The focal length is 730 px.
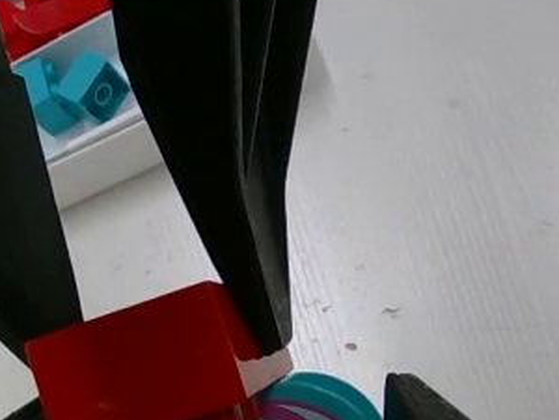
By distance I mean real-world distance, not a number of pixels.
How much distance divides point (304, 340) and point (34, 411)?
0.27m

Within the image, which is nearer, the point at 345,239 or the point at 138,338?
the point at 138,338

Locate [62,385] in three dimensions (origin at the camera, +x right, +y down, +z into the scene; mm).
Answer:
(-34, 27, 110)

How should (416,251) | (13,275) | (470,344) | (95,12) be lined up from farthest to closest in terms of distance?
1. (95,12)
2. (416,251)
3. (470,344)
4. (13,275)

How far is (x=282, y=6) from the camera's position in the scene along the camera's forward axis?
13.6 cm

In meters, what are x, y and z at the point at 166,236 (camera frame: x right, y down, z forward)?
(-0.065, 0.016, 0.422)

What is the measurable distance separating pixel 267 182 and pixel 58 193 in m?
0.33

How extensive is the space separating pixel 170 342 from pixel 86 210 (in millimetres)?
350

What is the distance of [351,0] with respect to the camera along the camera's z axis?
17.77 inches

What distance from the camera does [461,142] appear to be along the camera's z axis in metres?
0.40

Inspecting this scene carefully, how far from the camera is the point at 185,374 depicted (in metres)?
0.11

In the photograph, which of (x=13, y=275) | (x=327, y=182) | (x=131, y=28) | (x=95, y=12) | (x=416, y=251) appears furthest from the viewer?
(x=95, y=12)

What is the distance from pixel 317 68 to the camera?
43.9cm

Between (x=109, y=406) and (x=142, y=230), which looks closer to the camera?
(x=109, y=406)

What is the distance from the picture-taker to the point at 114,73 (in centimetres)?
44.2

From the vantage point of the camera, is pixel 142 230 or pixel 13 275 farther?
pixel 142 230

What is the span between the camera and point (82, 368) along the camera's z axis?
0.359ft

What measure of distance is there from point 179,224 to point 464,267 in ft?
0.53

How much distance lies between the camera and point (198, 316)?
109 millimetres

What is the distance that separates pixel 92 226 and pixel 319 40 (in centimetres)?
17.4

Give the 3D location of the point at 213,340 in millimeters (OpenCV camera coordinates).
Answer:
(-10, 20, 108)

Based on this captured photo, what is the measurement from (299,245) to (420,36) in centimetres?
13.9

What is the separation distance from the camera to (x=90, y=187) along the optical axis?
43.8cm
